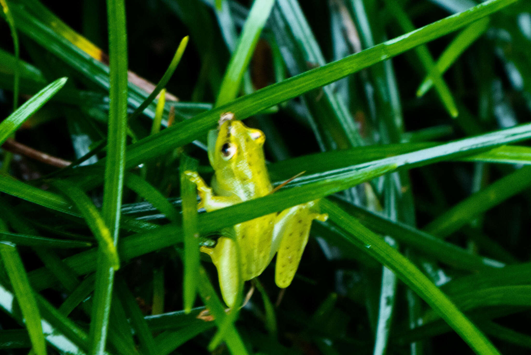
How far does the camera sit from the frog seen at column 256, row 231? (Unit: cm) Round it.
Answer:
7
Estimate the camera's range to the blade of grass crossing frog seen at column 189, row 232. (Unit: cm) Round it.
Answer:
6
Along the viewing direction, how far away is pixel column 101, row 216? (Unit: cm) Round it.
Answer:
6
